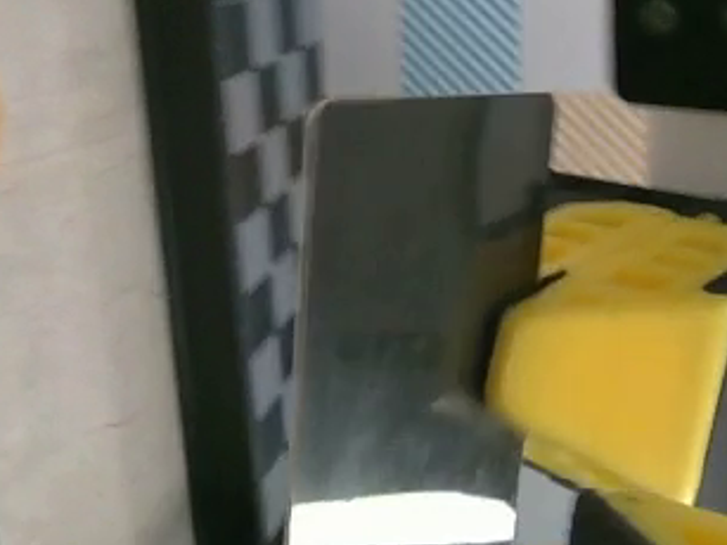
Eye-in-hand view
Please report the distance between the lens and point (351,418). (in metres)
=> 0.127
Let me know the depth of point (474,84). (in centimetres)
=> 69.0
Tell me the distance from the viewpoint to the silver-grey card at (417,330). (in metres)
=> 0.133
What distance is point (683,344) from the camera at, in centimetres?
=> 14.6
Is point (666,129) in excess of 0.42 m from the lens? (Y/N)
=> N
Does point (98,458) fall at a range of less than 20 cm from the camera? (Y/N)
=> N
